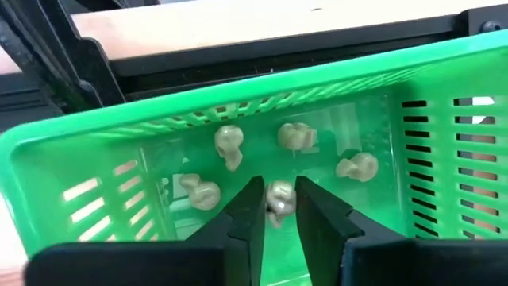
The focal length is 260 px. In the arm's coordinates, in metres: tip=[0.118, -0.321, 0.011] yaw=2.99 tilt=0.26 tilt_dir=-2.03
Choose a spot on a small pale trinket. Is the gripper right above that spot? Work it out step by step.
Small pale trinket: pixel (279, 198)
Spot straight below the gripper: (284, 186)
Gap right in the picture ≈ -0.003 m
Gap up in the picture ≈ -0.002 m
Picture right, in the arm's axes = (cos(yaw), sin(yaw)) = (cos(2.99), sin(2.99)) = (-0.989, 0.151)
Picture up, in the arm's axes = (-sin(yaw), cos(yaw)) = (-0.151, -0.989)
Move = gap right × picture right + gap up × picture up = -0.003 × (-0.989, 0.151) + (-0.002) × (-0.151, -0.989) = (0.003, 0.002) m
New position = tip + move = (0.118, -0.321) + (0.003, 0.002) = (0.121, -0.319) m
Distance to move = √(0.003² + 0.002²) = 0.004 m
Lined up (within 0.02 m)? 0.004 < 0.02, so yes
